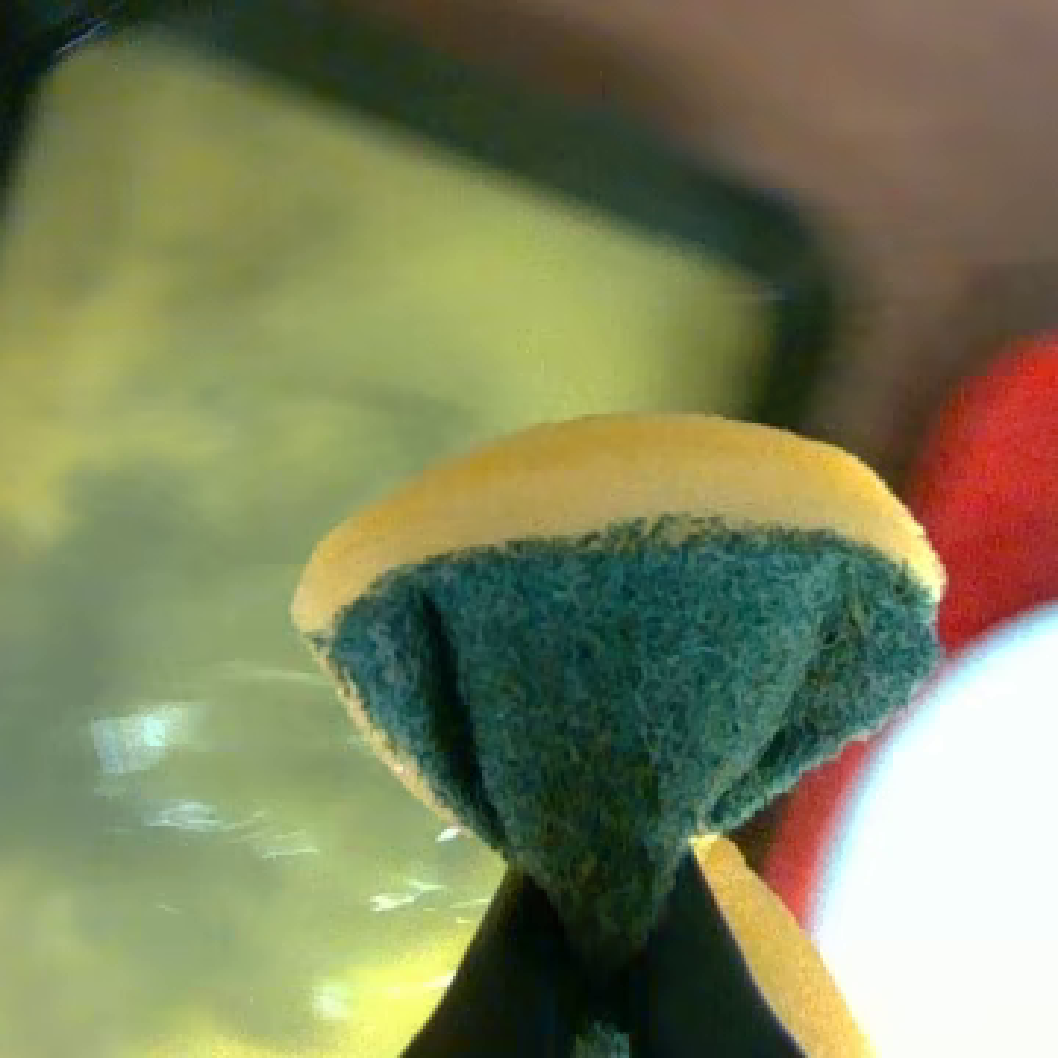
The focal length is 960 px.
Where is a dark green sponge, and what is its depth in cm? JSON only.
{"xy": [615, 677], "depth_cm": 7.2}
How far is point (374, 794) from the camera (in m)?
0.228
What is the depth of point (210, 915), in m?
0.222
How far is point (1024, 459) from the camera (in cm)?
25.7
